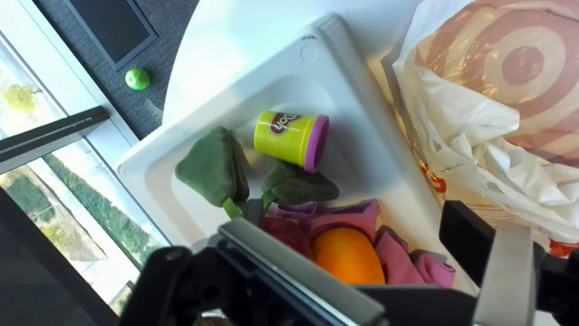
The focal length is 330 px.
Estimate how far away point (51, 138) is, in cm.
110.8
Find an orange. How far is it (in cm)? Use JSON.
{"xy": [348, 258], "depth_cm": 28.5}
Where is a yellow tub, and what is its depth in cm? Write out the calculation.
Position in the image: (284, 140)
Edge pixels: (285, 160), (295, 114)
Span in the image = √((295 - 285)² + (160 - 114)²) = 47 px
True span ≈ 4.0 cm
Depth = focal length · true span / span in the image = 330 · 4.0 / 47 = 28.1 cm
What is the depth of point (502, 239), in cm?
11.5
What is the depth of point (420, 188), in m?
0.330
